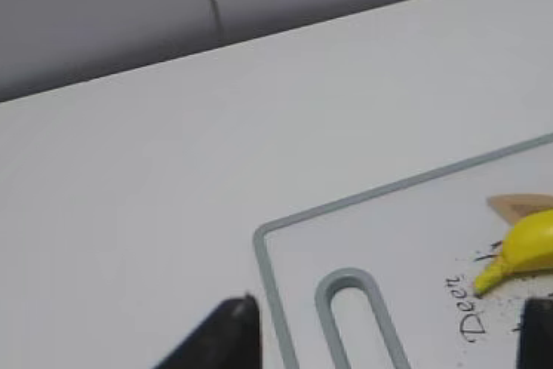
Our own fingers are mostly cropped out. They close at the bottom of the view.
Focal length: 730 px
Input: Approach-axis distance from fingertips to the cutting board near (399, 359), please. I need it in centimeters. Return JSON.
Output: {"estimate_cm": 25.0}
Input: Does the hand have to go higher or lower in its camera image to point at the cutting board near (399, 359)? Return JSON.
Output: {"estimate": "down"}
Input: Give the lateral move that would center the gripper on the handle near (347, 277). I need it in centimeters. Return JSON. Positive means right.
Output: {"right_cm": -2.2}
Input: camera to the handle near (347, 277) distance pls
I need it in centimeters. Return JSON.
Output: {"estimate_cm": 46.3}
